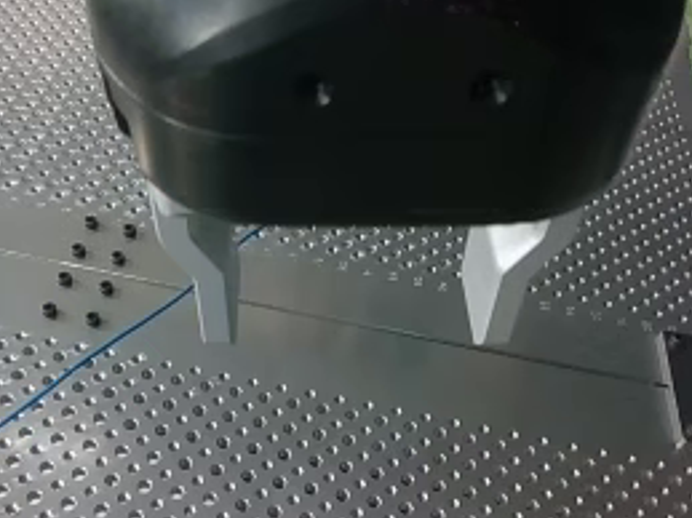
Relative to the camera, the point at column 28, row 94 sits at a depth of 70.7 cm.
The point at column 52, row 391 sits 51.0 cm from the camera.
The z-distance from the camera to the point at column 407, row 372 is 57.3 cm.
Looking through the camera, the point at column 359, row 471 is about 51.2 cm away.
Between the point at column 359, row 471 and the point at column 452, row 479, the distance is 6.1 cm.
